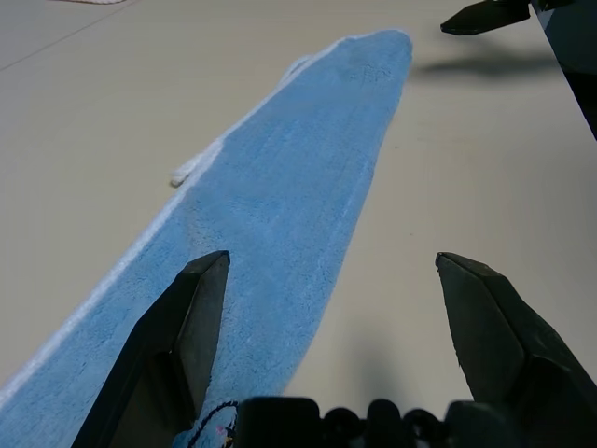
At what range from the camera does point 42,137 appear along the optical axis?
29.1 centimetres

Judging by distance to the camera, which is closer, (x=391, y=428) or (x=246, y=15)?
(x=391, y=428)

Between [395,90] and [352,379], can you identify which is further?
[395,90]

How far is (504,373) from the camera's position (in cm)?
8.0

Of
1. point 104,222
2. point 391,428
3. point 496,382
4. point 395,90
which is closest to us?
point 391,428

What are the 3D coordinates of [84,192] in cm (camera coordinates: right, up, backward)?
(-14.6, 2.5, -24.6)

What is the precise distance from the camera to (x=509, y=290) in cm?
8.9

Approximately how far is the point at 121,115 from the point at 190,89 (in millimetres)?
69

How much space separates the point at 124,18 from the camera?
48.7 centimetres

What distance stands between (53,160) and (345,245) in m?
0.23

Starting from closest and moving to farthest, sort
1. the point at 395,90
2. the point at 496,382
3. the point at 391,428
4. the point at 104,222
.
the point at 391,428, the point at 496,382, the point at 104,222, the point at 395,90

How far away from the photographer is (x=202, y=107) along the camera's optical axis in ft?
1.06

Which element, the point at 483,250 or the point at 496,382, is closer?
the point at 496,382

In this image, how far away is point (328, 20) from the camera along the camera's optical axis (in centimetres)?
48.6

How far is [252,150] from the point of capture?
266 mm

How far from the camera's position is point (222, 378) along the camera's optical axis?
0.522 ft

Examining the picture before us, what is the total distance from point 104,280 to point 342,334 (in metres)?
0.13

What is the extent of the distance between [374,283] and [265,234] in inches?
2.65

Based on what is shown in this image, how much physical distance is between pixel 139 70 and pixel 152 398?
1.276 ft

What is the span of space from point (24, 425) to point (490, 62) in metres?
0.48

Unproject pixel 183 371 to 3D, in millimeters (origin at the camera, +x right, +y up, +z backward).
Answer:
(-25, -31, -78)

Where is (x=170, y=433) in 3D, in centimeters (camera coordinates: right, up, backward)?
(-2.9, -4.6, -8.2)

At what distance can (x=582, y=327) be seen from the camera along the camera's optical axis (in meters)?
0.18
